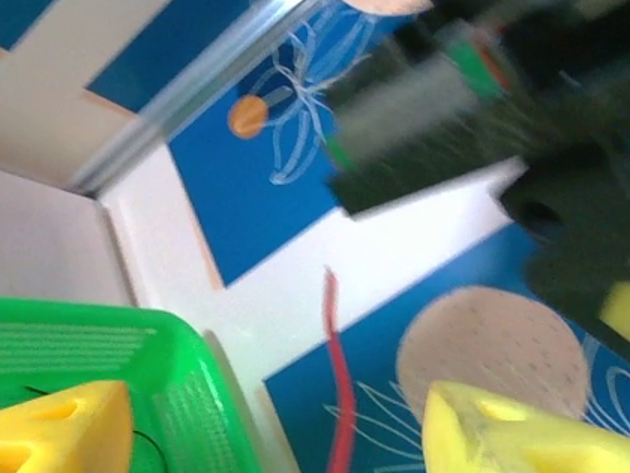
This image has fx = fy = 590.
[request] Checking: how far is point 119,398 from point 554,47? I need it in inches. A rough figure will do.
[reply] It's about 3 in.
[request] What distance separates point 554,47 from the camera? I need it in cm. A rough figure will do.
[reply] Its depth is about 6 cm.
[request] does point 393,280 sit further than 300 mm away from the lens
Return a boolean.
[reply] true
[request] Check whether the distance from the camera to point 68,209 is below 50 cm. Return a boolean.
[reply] false
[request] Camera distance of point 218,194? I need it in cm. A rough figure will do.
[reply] 78 cm from the camera.
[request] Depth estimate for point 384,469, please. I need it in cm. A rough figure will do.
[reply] The depth is 61 cm.
